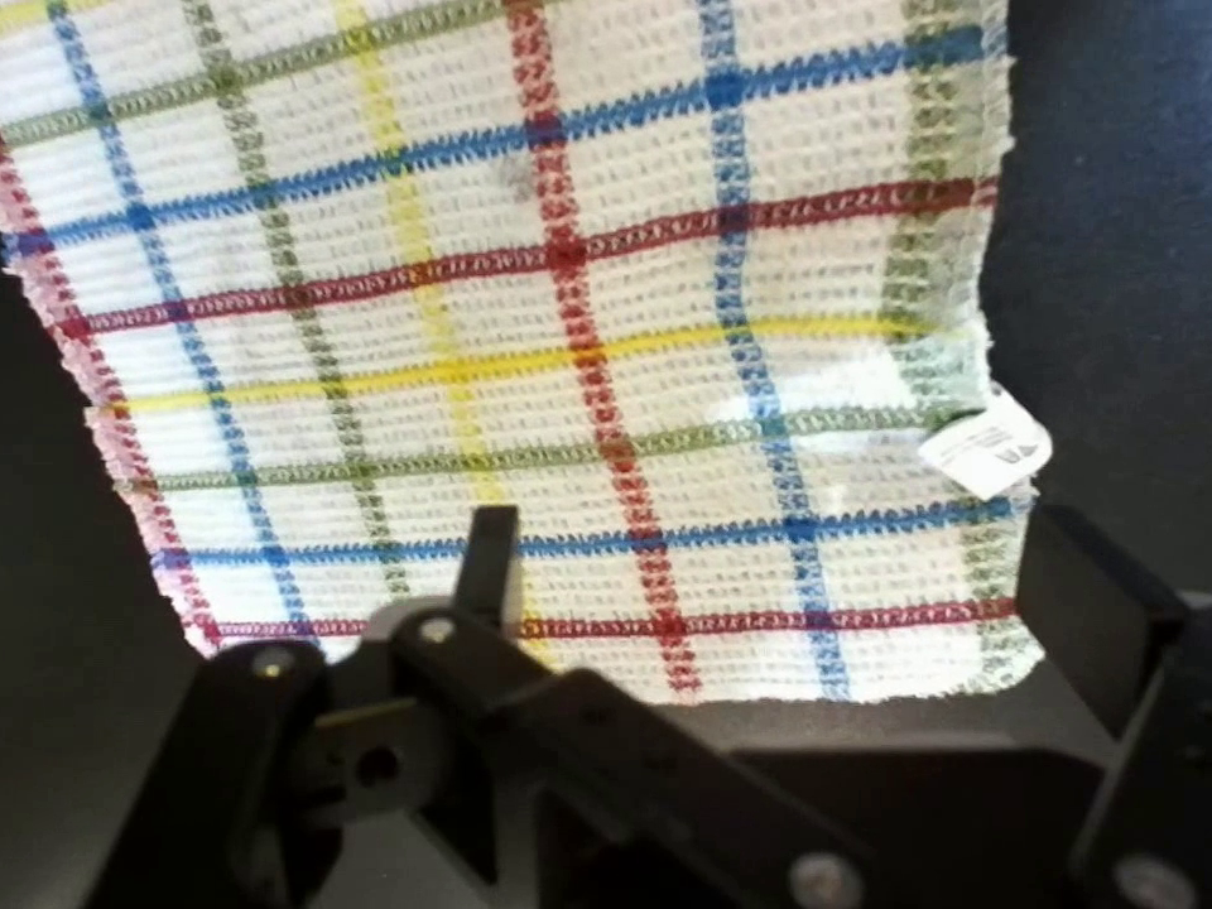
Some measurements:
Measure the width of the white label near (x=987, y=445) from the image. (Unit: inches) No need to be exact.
1 inch

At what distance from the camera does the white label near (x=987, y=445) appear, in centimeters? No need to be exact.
22 centimeters

